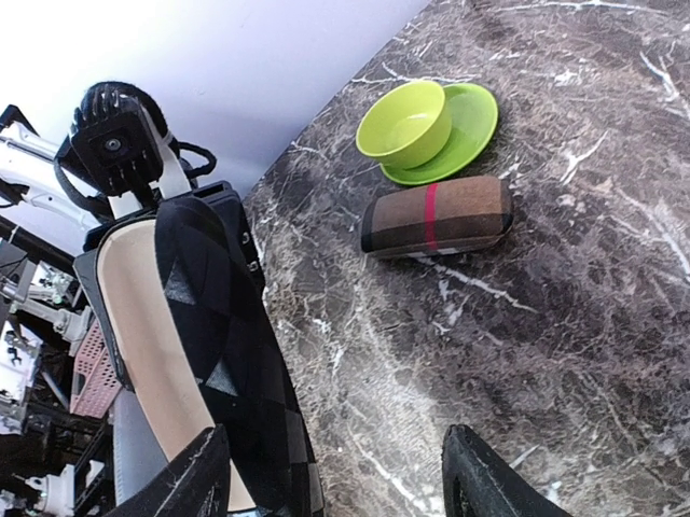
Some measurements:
* **the bowl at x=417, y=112 left/right of gripper:** Right
* **the plate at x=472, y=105 fingertip range:** 384 millimeters
* **wrist frame vert delta from the gripper axis to the bowl:** Up: 69 millimeters
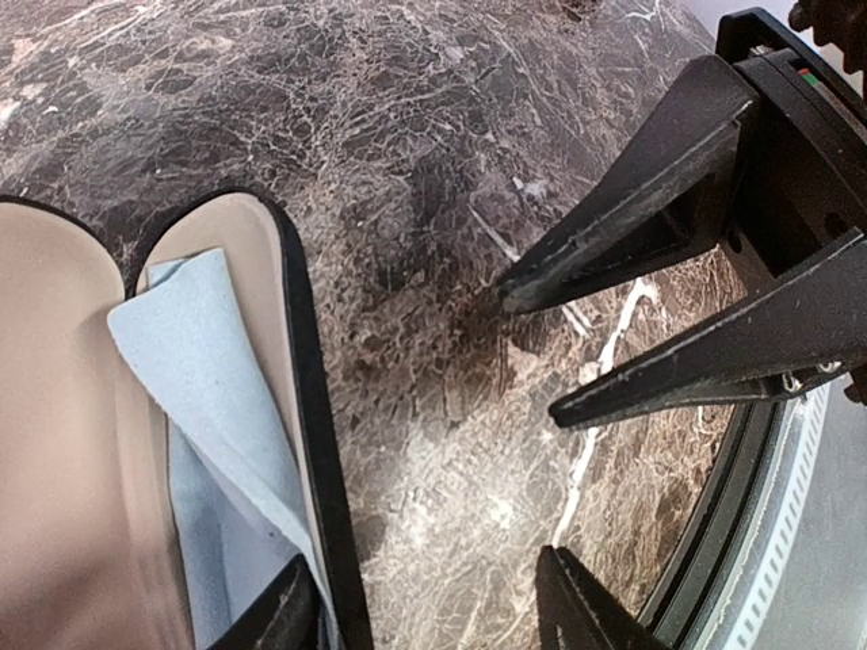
* **the light blue cloth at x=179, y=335 left/right of gripper:** Left
* **wrist frame vert delta from the gripper axis to the light blue cloth:** Up: 45 millimeters
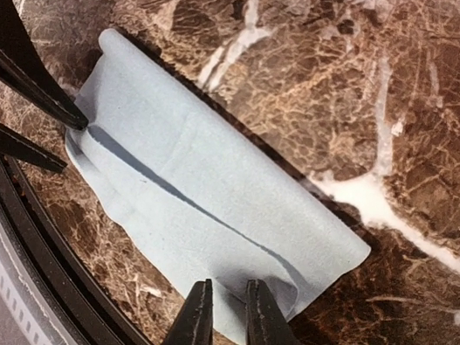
* **wrist frame vert delta from the gripper axis to the light blue cloth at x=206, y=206:** Up: 22 millimeters
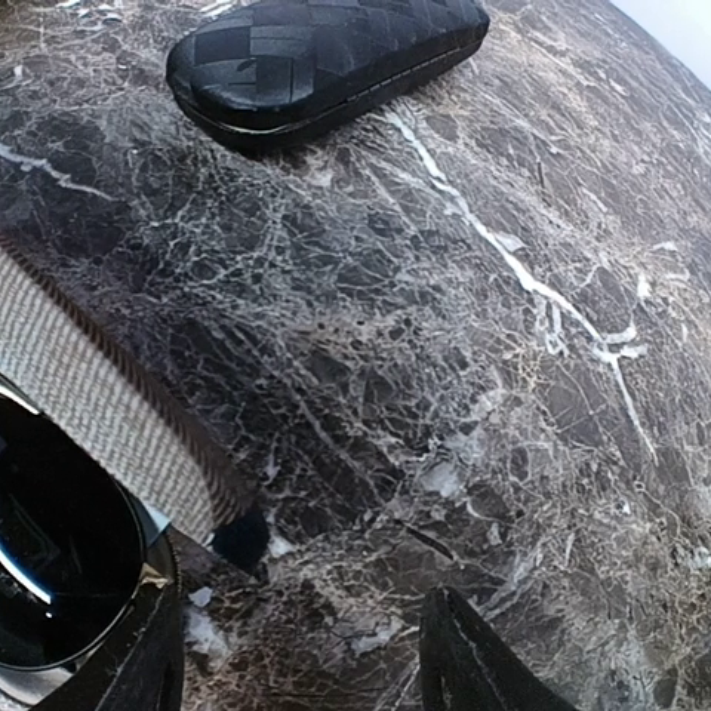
* **wrist frame vert delta from the gripper axis to the black woven case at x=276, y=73:** Up: 106 millimeters
